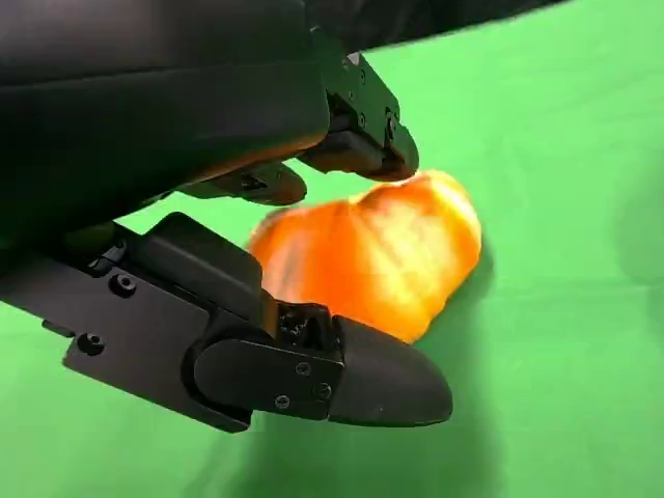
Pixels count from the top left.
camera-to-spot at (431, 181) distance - 16 cm
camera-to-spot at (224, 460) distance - 15 cm
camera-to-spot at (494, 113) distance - 27 cm
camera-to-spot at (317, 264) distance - 14 cm
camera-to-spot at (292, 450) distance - 14 cm
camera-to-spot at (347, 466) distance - 13 cm
